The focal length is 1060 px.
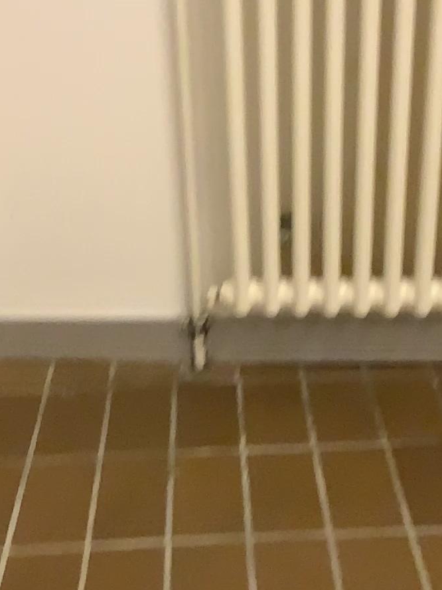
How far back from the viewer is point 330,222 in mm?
1610

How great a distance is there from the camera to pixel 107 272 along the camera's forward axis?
178 centimetres

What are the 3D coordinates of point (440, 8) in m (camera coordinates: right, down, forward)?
(0.30, -0.39, 1.47)

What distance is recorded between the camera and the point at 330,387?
1678mm

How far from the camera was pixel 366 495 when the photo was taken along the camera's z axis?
1410 millimetres

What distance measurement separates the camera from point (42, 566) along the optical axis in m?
1.30

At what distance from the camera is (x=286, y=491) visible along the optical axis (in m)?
1.43

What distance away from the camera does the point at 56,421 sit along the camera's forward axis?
5.26 feet

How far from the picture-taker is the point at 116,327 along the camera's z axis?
181 cm

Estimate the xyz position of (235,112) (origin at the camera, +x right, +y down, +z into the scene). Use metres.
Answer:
(0.02, -0.27, 1.59)

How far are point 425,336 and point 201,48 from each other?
57 cm

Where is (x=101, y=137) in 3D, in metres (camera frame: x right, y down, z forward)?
(-0.18, -0.24, 1.67)

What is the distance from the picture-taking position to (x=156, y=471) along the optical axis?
1478mm
